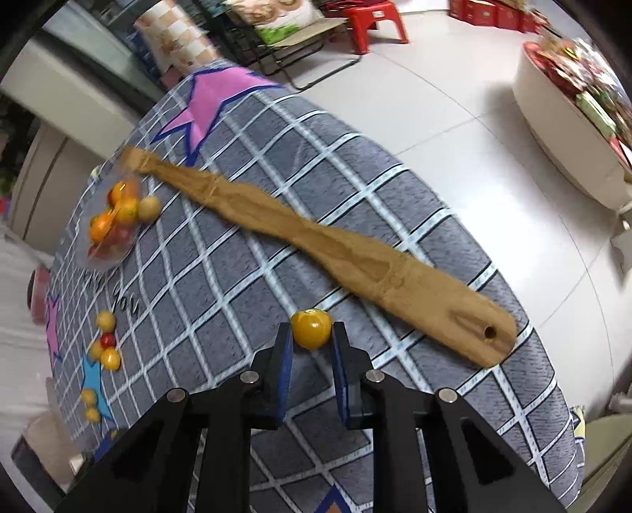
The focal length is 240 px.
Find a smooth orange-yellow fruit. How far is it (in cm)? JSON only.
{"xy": [310, 324], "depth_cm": 11.3}
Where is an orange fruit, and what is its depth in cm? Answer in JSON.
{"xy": [126, 210], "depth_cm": 18.4}
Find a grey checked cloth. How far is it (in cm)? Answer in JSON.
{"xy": [213, 287], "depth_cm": 16.2}
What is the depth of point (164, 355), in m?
0.165
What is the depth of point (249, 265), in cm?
15.6
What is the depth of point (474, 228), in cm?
61.1
